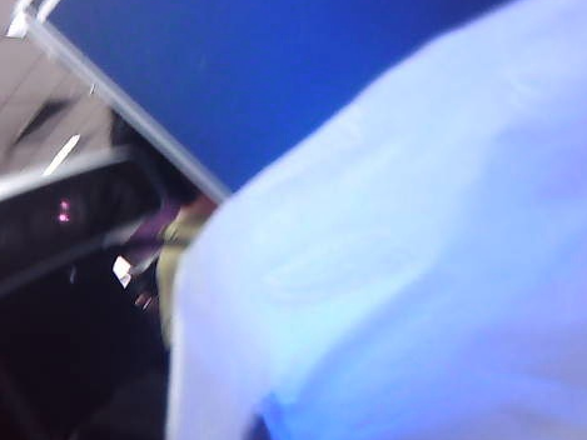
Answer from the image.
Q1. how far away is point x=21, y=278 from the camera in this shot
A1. Approximately 156 mm.

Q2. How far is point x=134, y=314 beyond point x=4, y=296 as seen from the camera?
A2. Approximately 32 mm.

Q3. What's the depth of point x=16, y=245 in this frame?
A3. Approximately 154 mm.

